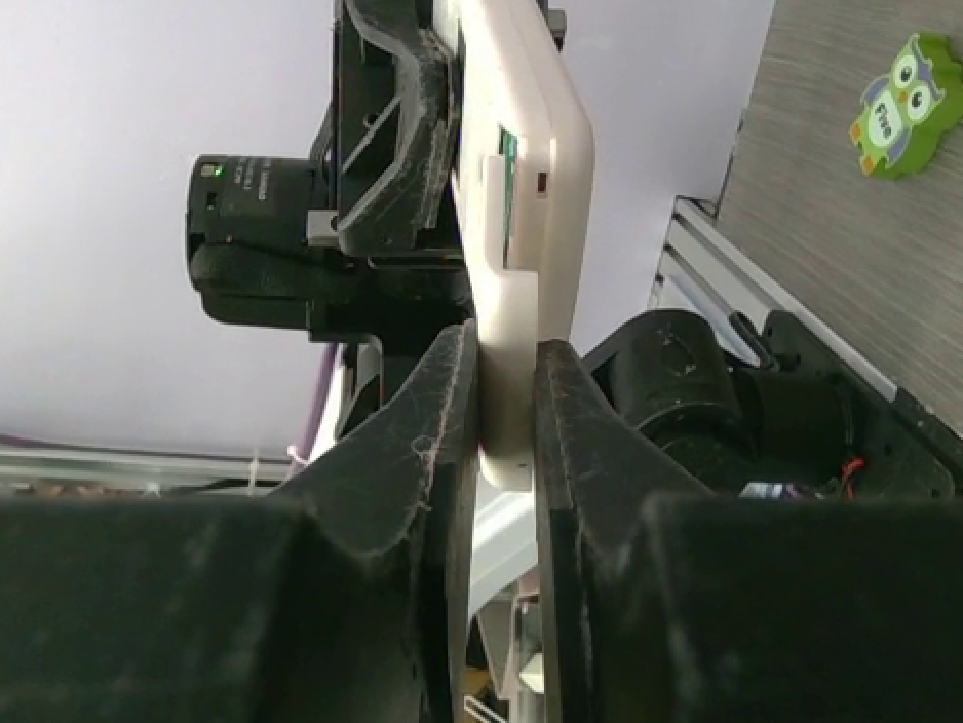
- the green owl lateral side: right
